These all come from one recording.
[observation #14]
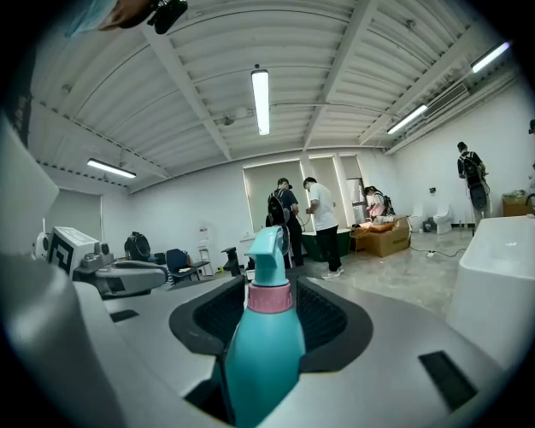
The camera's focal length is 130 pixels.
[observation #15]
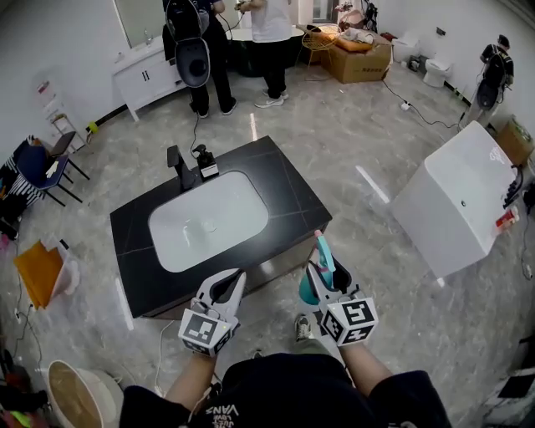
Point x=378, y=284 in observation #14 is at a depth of 1.2 meters.
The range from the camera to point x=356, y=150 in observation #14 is 3.4 meters.
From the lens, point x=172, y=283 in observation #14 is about 2.4 meters away.
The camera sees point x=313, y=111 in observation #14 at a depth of 2.1 meters.
